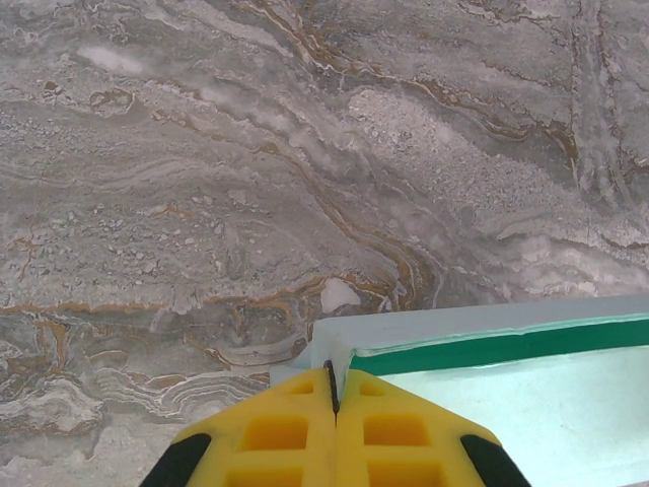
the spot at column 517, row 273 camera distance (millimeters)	244
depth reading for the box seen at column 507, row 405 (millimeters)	132
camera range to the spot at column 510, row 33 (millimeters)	291
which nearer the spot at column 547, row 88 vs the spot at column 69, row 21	spot at column 69, row 21
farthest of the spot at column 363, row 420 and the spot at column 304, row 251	spot at column 304, row 251
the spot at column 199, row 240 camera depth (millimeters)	206
